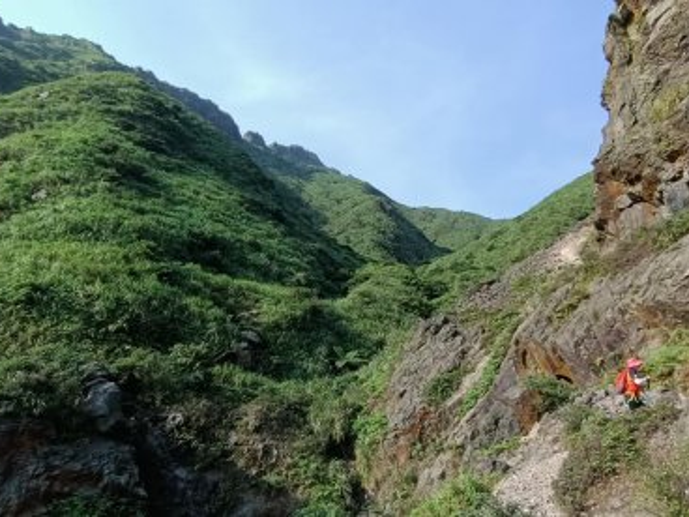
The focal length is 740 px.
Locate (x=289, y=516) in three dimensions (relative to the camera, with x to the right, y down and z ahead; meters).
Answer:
(-1.38, 6.57, 19.14)

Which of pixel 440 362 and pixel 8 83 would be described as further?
pixel 8 83

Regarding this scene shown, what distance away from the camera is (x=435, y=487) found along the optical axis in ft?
50.8

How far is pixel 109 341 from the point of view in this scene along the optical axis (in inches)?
984

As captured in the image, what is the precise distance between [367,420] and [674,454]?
12426mm

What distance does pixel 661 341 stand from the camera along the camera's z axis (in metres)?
12.6

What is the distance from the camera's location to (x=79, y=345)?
23.8m

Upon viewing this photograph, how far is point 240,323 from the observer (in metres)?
28.7

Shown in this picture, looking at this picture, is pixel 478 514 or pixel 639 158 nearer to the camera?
pixel 478 514

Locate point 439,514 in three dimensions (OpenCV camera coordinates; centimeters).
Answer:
(156, 421, 1212)

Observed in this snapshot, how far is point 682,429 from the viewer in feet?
33.2

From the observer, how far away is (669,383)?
447 inches

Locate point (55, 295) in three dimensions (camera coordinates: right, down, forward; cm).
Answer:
(-985, 125, 2647)

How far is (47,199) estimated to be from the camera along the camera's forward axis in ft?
121

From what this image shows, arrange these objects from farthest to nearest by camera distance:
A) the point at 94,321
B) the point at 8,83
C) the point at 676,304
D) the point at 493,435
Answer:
the point at 8,83
the point at 94,321
the point at 493,435
the point at 676,304

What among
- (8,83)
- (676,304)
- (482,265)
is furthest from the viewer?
(8,83)

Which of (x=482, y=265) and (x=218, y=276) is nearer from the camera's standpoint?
(x=218, y=276)

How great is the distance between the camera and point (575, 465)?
1067 cm

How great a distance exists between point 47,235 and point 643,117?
24.3 meters

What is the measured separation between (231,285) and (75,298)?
6999 millimetres

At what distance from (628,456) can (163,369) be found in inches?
646

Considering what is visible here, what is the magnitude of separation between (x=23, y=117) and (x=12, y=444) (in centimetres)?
3912

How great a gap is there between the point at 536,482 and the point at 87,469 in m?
11.1
